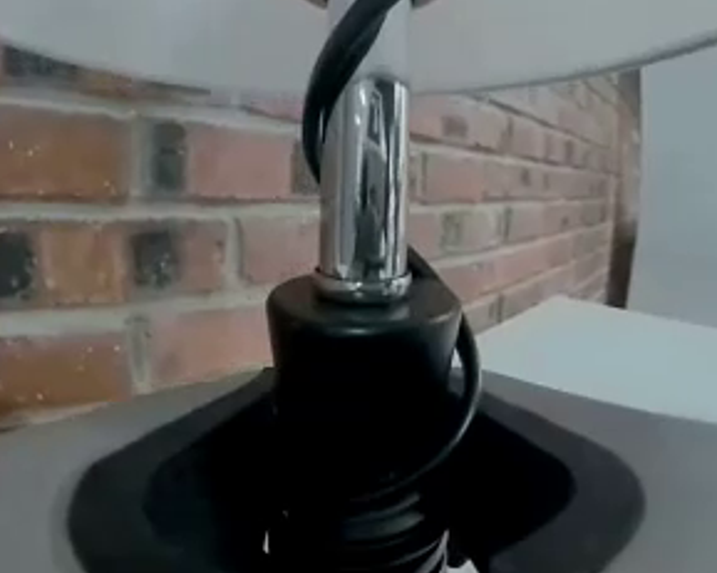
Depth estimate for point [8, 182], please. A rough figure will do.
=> Approx. 6 inches.
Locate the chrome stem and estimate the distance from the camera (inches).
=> [363, 172], 3 inches
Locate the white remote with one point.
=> This image doesn't seem to have a white remote in it.
